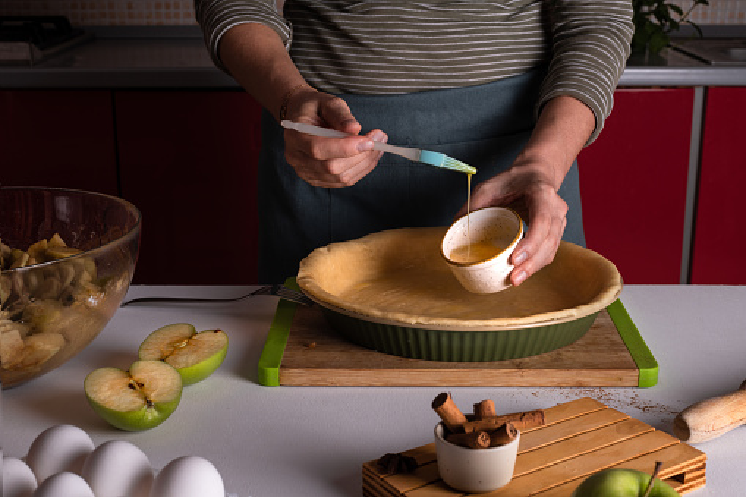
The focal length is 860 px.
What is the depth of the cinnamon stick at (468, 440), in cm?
66.7
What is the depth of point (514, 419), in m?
0.71
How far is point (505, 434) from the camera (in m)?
0.67
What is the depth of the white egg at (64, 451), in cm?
64.6
